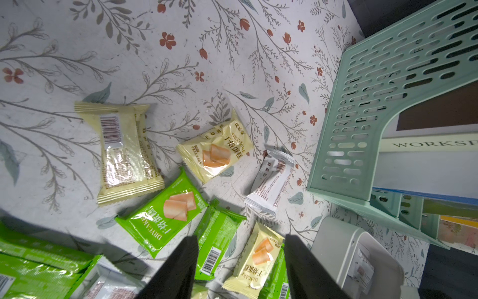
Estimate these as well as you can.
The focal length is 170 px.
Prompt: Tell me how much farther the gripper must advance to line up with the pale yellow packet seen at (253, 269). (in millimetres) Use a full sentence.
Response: The approach depth from the fingertips to the pale yellow packet seen at (253, 269) is about 62 millimetres.

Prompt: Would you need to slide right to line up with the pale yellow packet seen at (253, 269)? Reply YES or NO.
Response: YES

